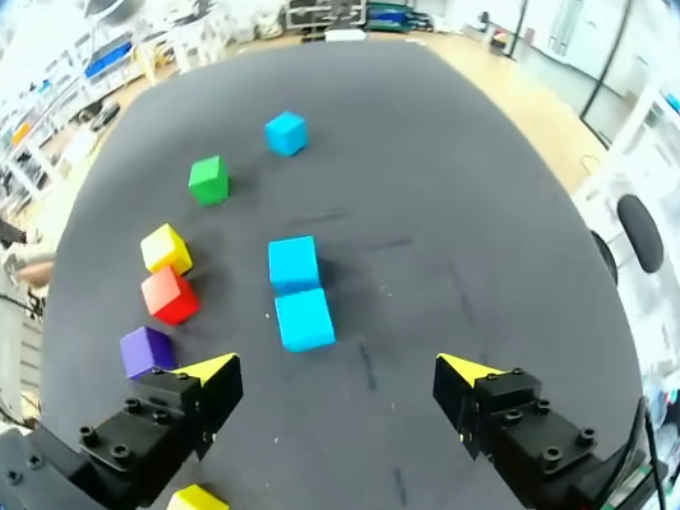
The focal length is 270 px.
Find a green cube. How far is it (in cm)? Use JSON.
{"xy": [209, 176], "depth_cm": 20.4}
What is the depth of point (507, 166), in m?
0.26
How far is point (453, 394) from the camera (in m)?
0.09
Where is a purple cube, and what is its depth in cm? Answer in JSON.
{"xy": [144, 348], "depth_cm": 13.6}
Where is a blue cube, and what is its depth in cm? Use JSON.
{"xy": [306, 329], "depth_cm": 14.9}
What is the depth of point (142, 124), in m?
0.31
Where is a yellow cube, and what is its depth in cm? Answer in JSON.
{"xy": [162, 247], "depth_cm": 17.1}
